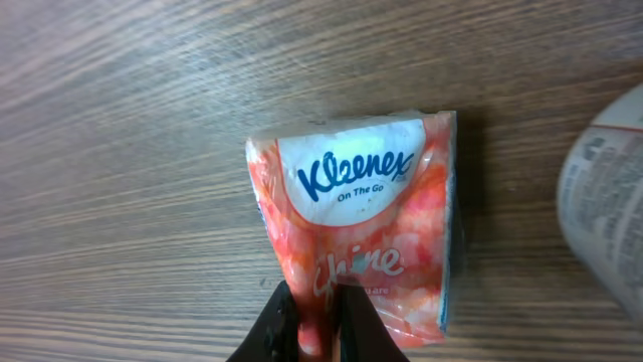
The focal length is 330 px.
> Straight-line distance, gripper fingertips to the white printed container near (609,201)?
Estimated at 7.3 centimeters.
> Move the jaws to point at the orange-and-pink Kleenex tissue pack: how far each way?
About 1.0 centimeters to the right and 2.5 centimeters up.
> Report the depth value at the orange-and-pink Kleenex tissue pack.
8.4 centimeters or so.
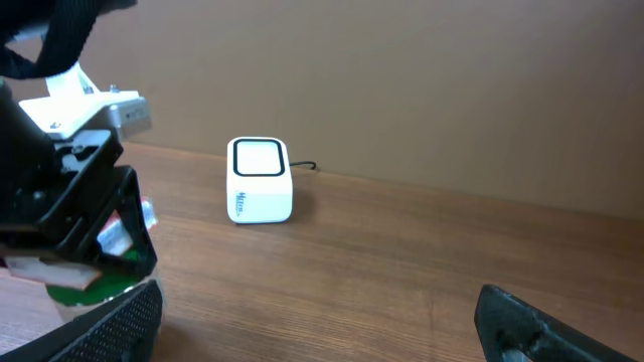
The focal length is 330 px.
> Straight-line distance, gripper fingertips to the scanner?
Estimated at 36.3 centimeters.
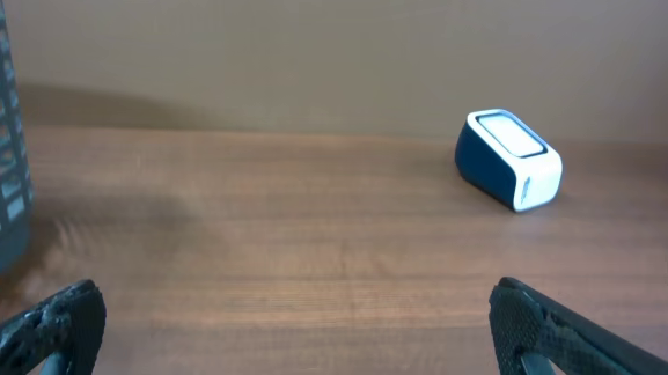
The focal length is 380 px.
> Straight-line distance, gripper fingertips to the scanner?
Estimated at 43.7 centimeters.
